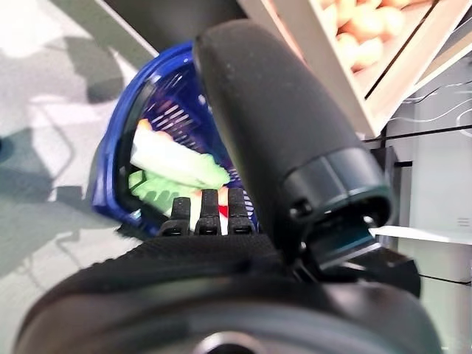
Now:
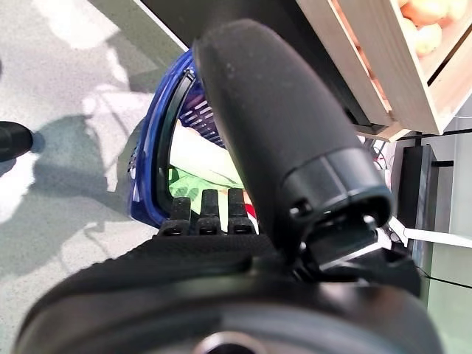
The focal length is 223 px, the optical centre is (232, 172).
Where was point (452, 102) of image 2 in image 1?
[387, 107]
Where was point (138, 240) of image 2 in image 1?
[111, 243]
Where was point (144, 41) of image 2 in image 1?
[115, 49]
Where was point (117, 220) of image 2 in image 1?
[89, 224]
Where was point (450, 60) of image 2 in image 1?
[388, 71]
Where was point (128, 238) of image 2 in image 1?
[101, 241]
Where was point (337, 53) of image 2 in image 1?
hidden
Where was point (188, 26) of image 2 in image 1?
[158, 36]
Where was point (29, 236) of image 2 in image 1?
out of view
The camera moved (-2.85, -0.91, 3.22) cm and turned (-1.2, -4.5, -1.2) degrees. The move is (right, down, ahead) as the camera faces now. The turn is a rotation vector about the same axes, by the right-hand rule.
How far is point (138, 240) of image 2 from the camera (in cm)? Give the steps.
In image 1: (111, 243)
Lens distortion: small
Without the rotation = (111, 243) rotated by (1.2, 4.5, 1.2) degrees = (132, 233)
Shift in y = 233 − 240 = -7 px, too small to triangulate
Estimated depth ≈ 55.3 cm
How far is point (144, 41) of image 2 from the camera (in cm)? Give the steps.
In image 1: (115, 49)
Lens distortion: small
Without the rotation = (115, 49) rotated by (1.2, 4.5, 1.2) degrees = (138, 45)
Shift in x = 138 − 144 = -6 px, too small to triangulate
Estimated depth ≈ 54.8 cm
